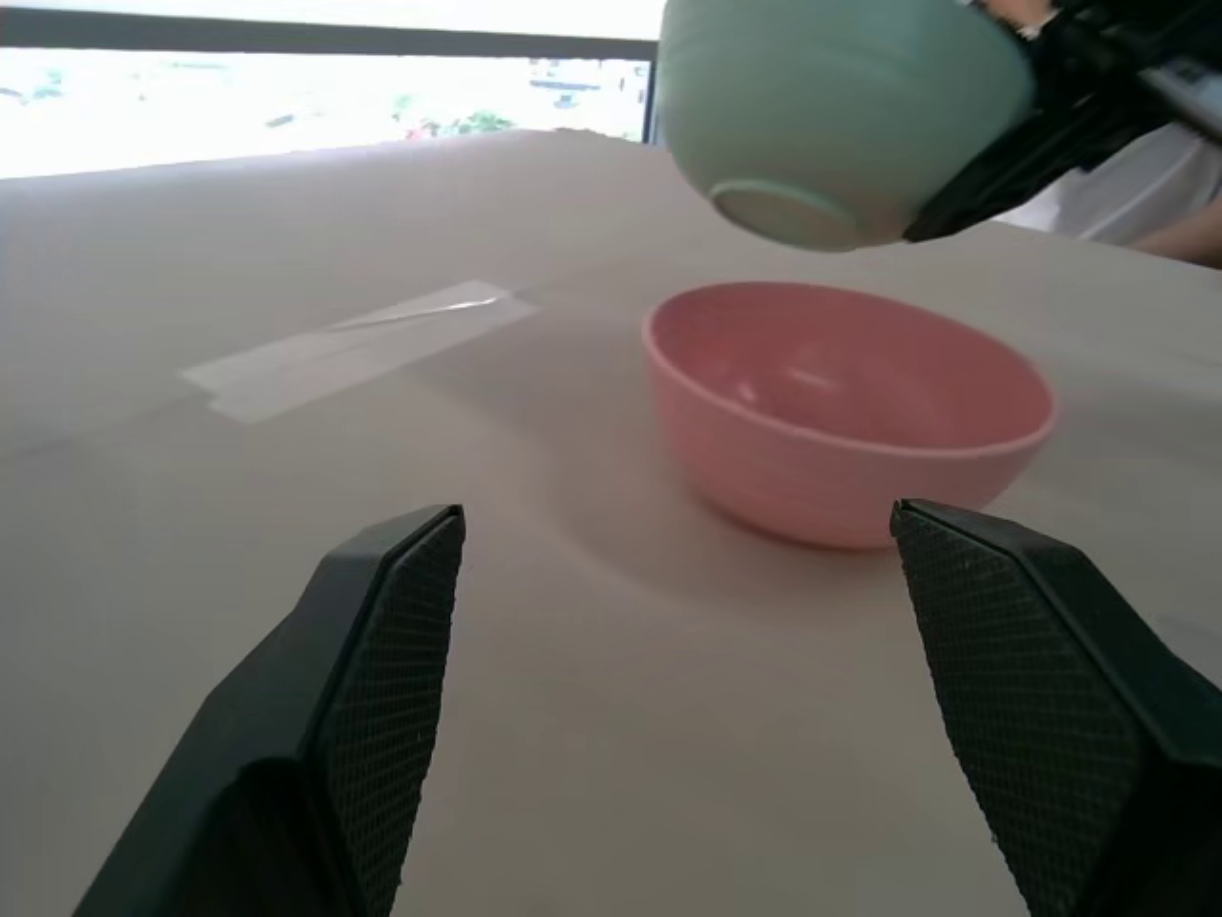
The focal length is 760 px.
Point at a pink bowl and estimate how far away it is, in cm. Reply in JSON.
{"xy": [816, 405], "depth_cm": 30.5}
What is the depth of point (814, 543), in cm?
24.6
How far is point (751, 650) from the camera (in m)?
0.206
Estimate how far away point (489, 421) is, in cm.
30.7
